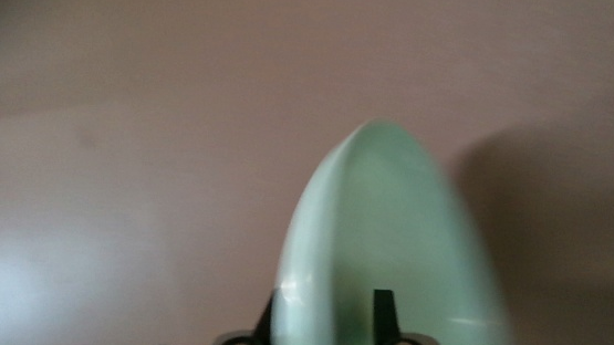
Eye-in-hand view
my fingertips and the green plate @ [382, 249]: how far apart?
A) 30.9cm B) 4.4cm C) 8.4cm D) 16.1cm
B

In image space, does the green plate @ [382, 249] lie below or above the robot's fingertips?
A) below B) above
B

